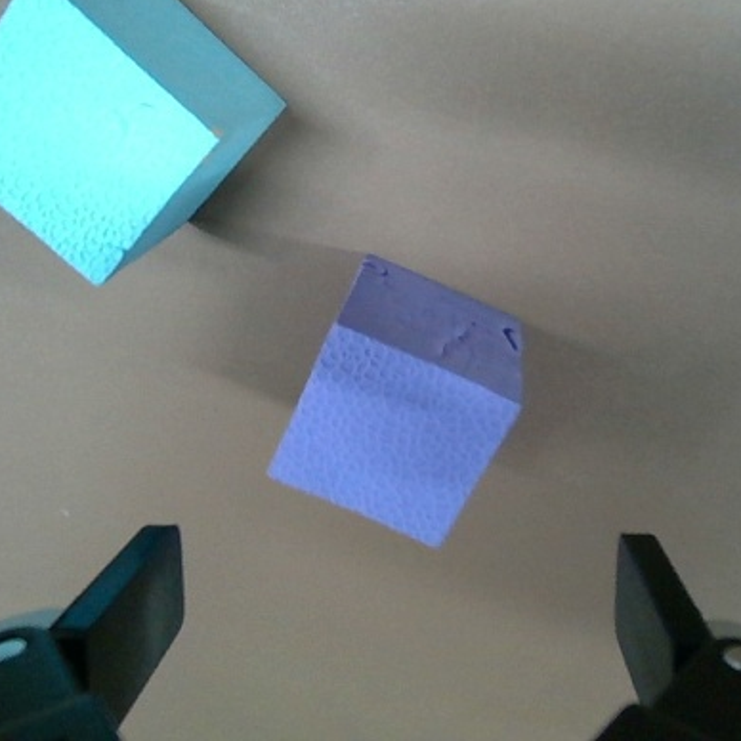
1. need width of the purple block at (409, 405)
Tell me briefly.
Just about 5.8 cm.
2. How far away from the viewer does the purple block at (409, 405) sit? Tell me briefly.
21.5 cm.
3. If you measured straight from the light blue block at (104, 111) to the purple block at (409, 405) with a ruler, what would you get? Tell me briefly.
~11.3 cm
